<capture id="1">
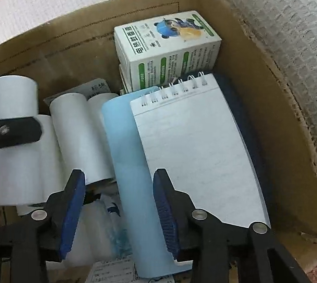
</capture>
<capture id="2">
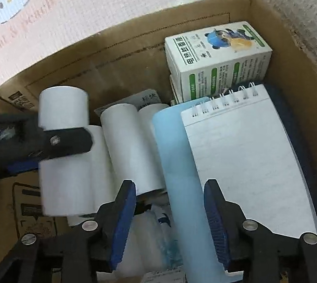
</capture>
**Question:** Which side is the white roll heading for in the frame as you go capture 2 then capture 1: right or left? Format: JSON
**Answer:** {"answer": "left"}

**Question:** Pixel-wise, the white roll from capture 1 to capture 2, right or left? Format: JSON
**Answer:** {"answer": "right"}

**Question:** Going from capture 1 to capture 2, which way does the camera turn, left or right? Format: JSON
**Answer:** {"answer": "left"}

